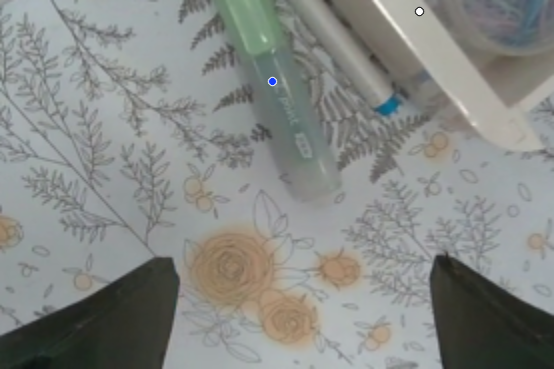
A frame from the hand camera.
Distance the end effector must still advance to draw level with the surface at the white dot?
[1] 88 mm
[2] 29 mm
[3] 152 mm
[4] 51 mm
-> [1] 88 mm
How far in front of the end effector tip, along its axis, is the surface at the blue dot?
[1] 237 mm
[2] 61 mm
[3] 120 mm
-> [3] 120 mm
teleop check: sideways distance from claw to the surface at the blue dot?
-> left: 15 mm
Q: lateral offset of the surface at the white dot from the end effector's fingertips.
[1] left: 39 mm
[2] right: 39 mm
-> [2] right: 39 mm
